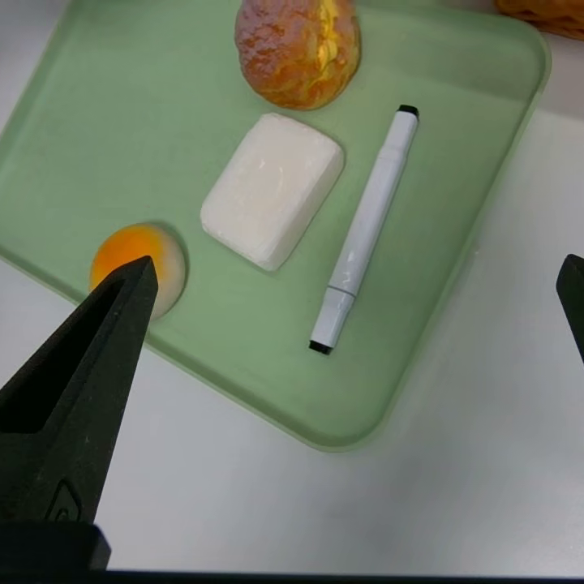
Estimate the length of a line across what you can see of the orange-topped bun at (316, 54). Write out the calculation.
True size ≈ 7.3 cm
Opposite edges: (239, 54), (359, 54)
Apparent size = 359 − 239 = 120 px
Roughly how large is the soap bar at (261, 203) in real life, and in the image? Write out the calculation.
True size ≈ 8.5 cm
Opposite edges: (233, 249), (309, 127)
Apparent size = √((309 − 233)² + (249 − 127)²) = 144 px
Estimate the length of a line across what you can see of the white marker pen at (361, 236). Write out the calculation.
True size ≈ 15.2 cm
Opposite edges: (319, 351), (411, 106)
Apparent size = √((411 − 319)² + (351 − 106)²) = 262 px
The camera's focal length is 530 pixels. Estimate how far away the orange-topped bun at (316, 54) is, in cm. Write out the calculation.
Depth = focal length × true size / apparent size = 530 × 7.3 / 120 = 32.2 cm
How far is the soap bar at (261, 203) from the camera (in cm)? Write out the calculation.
Depth = focal length × true size / apparent size = 530 × 8.5 / 144 = 31.3 cm
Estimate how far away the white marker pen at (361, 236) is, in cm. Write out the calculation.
Depth = focal length × true size / apparent size = 530 × 15.2 / 262 = 30.7 cm
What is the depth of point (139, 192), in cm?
37.9
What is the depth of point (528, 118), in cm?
29.2
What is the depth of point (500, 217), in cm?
29.2
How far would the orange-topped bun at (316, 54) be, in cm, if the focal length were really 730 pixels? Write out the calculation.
Depth = focal length × true size / apparent size = 730 × 7.3 / 120 = 44.4 cm
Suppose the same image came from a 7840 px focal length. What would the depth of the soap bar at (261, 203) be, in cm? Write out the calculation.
Depth = focal length × true size / apparent size = 7840 × 8.5 / 144 = 462.8 cm
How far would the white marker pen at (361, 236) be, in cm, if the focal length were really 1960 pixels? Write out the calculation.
Depth = focal length × true size / apparent size = 1960 × 15.2 / 262 = 113.7 cm
